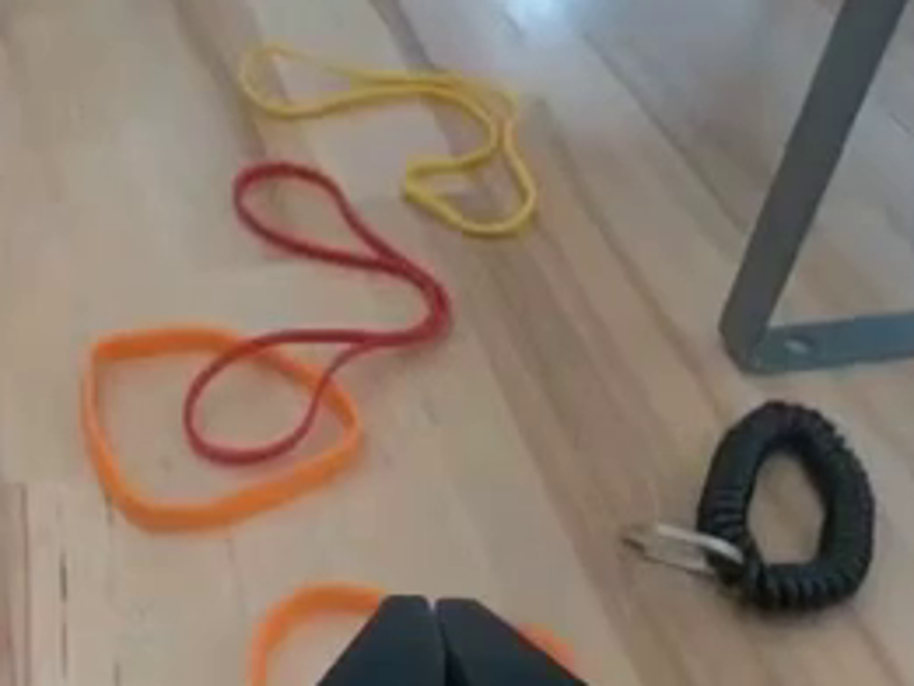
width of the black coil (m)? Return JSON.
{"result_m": 0.037}
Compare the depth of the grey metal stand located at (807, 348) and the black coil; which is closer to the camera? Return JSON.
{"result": "black coil"}
